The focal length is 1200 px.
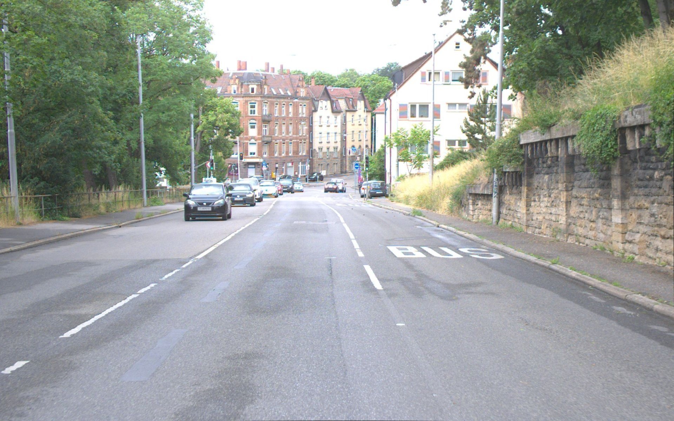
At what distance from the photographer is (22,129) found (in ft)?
121

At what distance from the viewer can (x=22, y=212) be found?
3628 cm

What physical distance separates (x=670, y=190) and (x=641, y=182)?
1932mm

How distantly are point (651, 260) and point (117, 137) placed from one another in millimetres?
29703

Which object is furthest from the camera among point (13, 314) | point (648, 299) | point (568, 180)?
point (568, 180)

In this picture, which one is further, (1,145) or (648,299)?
(1,145)

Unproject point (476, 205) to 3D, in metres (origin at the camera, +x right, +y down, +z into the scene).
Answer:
(5.21, -0.02, 44.06)

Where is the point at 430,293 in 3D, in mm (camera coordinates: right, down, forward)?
(1289, 1176, 16278)

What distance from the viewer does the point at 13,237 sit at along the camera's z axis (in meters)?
28.6

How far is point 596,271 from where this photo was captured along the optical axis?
62.9 feet

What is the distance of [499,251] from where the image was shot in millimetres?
26187

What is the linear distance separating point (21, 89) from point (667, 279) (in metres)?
22.3

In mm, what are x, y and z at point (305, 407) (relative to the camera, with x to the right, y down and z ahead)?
(-196, 1340, 8071)

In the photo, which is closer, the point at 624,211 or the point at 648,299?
the point at 648,299

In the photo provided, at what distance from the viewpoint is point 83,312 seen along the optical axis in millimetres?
13583

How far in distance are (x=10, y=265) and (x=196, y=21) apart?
193ft

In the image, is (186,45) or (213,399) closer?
(213,399)

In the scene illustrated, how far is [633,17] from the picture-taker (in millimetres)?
30729

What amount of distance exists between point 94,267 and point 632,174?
9.81 meters

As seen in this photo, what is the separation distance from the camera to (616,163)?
22766 millimetres

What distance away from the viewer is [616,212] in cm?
2377

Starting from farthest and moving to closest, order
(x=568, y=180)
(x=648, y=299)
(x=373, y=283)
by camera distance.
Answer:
(x=568, y=180) → (x=373, y=283) → (x=648, y=299)

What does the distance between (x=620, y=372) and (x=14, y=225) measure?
84.5 feet
